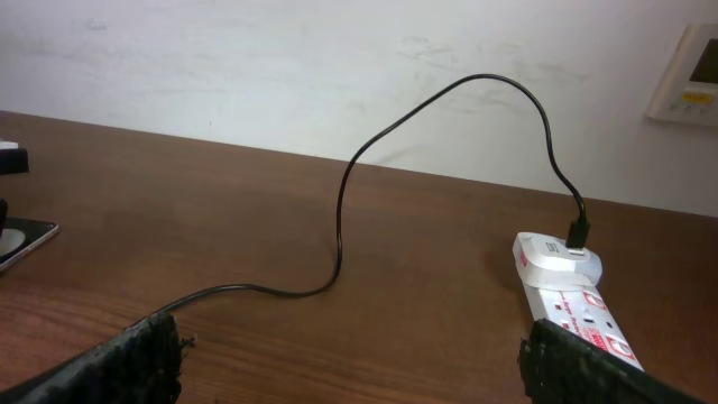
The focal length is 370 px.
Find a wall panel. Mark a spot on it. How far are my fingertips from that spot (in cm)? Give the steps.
Where the fingertips would meet: pixel (354, 334), depth ≈ 9.5 cm
Wall panel: pixel (690, 72), depth ≈ 48.6 cm
Ahead = object depth - fingertip depth = 48.6 - 9.5 = 39.1 cm
Right of the fingertips ≈ 45.1 cm
Down from the fingertips ≈ -20.8 cm
Total distance = √(ahead² + right² + down²) = √(39.1² + 45.1² + (-20.8)²) = 63.2 cm
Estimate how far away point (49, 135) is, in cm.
61.9
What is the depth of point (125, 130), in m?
0.671
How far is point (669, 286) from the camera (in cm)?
41.0
